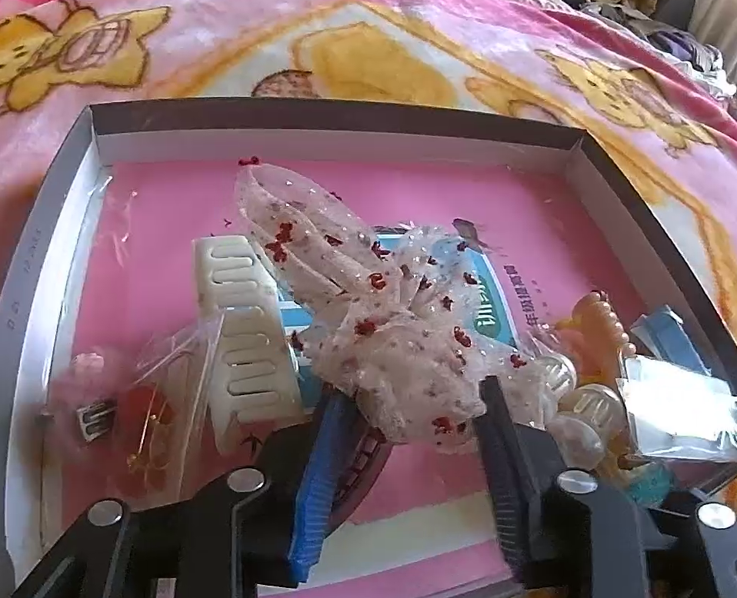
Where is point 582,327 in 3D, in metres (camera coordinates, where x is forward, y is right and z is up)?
(0.186, 0.090, -0.012)

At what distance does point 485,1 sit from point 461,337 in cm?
61.6

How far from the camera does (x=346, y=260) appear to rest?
0.405 feet

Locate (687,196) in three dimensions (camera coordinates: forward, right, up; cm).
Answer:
(32.9, 26.8, 8.5)

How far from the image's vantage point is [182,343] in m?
0.130

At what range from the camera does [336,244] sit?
12.5cm

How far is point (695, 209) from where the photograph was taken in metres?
0.319

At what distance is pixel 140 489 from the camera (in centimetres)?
11.0

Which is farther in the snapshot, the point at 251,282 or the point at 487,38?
the point at 487,38

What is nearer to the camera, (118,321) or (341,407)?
(341,407)

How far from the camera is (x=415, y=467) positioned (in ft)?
0.531

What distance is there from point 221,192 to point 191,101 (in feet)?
0.166

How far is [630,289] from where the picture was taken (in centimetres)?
24.1

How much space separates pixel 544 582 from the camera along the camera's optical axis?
0.064 m

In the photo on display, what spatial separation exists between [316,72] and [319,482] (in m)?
0.306

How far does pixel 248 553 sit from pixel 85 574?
28 mm

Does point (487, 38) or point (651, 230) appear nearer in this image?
point (651, 230)

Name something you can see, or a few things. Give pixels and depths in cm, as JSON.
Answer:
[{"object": "floppy sheer red-dotted bow", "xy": [388, 320], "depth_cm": 11.5}]
